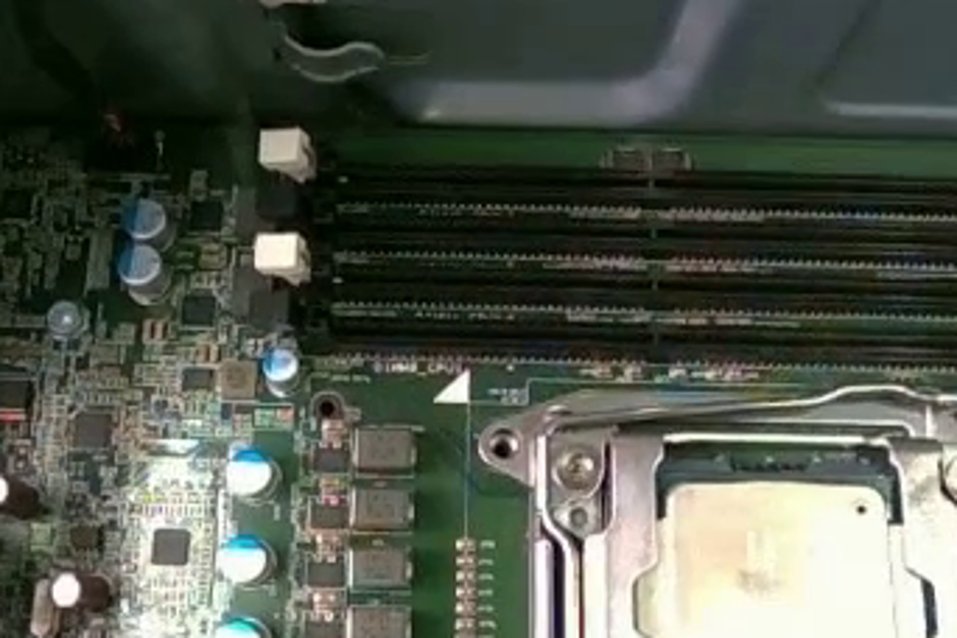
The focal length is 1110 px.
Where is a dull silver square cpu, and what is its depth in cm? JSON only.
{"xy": [782, 608], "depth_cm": 18.6}
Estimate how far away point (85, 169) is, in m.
0.216
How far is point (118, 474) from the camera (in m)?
0.200
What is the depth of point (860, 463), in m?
0.196
